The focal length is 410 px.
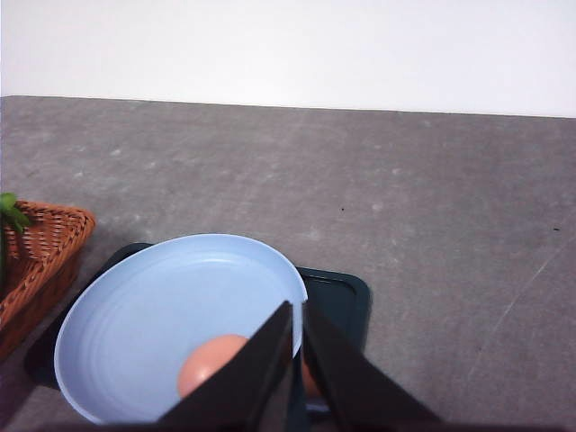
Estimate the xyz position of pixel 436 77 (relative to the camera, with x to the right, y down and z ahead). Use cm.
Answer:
(22.6, -22.1, 66.0)

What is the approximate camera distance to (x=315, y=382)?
0.087 meters

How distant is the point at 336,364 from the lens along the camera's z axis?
0.276ft

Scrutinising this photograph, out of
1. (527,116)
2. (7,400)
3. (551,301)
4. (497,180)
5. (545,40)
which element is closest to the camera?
(7,400)

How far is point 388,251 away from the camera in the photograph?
42.6 cm

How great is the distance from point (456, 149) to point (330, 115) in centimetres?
22.3

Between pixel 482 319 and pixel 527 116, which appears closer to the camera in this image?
pixel 482 319

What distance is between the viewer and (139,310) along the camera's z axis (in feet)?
1.208

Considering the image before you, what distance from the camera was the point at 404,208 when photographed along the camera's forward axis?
0.484 m

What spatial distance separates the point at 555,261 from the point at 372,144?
0.297 m

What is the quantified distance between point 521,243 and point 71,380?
0.427 m

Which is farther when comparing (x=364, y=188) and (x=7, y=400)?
(x=364, y=188)

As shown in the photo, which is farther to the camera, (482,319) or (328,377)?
(482,319)

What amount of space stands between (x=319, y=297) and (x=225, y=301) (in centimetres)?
8.7

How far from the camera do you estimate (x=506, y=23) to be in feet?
1.949

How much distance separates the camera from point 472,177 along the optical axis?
20.76 inches

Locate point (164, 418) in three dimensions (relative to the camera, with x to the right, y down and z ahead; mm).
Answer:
(-21, 33, 67)

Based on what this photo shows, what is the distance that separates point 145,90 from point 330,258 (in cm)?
58.1

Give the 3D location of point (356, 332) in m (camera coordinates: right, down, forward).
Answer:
(0.051, 0.098, 0.341)

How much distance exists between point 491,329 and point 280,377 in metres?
0.313

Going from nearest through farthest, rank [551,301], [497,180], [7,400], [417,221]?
[7,400] → [551,301] → [417,221] → [497,180]

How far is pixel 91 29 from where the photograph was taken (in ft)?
2.489

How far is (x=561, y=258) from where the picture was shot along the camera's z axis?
40.3cm
